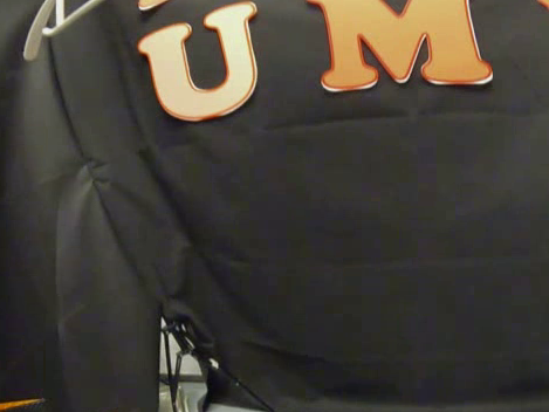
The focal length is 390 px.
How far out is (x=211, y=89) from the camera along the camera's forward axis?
80.2 cm

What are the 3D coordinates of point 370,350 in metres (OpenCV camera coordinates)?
(0.233, 0.395, 0.823)

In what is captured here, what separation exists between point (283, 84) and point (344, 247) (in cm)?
40.9

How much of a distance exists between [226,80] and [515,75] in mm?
594

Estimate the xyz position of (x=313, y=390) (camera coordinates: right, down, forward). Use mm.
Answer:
(105, 593, 942)

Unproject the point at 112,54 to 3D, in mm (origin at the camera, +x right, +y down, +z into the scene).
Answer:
(-438, -487, 874)

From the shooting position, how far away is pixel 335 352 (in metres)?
0.858

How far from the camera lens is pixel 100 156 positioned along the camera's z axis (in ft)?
2.906

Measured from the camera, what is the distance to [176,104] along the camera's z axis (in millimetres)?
821

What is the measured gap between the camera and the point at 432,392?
2.626ft

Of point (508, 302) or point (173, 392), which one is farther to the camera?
point (173, 392)

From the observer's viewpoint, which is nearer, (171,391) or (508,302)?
(508,302)

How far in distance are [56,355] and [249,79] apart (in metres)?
0.932

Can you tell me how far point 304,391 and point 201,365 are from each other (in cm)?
32.0

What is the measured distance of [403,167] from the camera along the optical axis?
2.296 ft

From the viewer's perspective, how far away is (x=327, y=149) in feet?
2.422

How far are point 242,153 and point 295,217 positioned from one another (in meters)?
0.192

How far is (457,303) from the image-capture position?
28.48 inches

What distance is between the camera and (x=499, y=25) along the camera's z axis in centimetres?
58.6

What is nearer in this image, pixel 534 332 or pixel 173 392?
pixel 534 332

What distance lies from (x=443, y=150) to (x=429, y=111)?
0.294 ft
